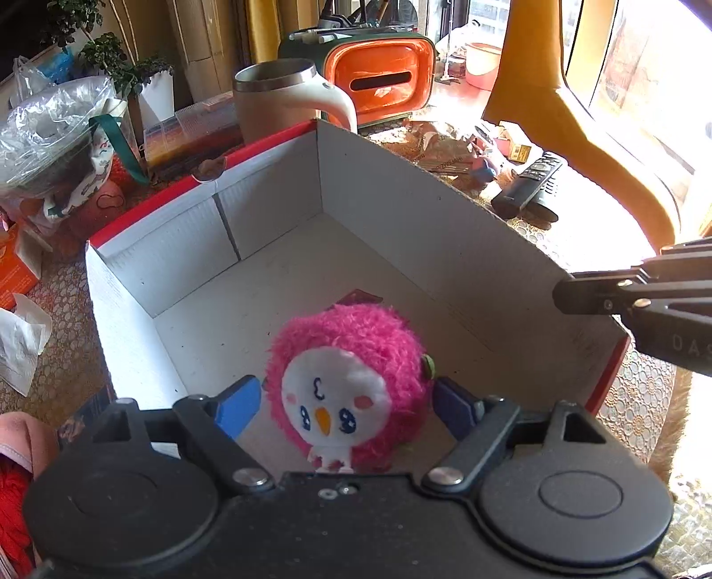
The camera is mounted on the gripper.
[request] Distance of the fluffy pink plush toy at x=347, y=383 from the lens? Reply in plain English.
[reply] About 145 mm from the camera.
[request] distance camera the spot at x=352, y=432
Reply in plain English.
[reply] Maybe 145 mm.
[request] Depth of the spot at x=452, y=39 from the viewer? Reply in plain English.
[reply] The camera is 1754 mm from the spot at x=452, y=39.
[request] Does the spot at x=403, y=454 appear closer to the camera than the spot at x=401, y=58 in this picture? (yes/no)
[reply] yes
